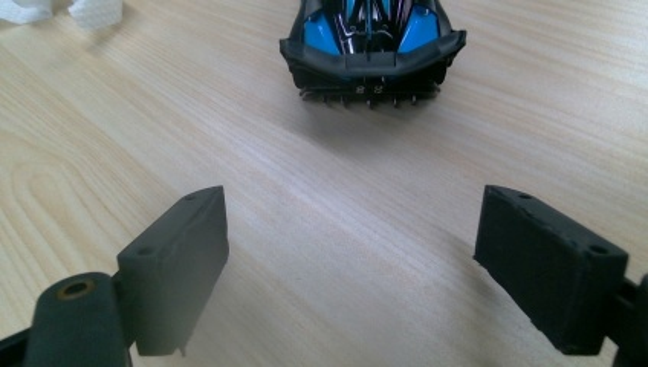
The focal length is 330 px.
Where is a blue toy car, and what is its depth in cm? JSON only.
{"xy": [370, 49], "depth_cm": 12.9}
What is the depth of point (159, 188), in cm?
13.9
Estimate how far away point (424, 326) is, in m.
0.103
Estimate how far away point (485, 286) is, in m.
0.106
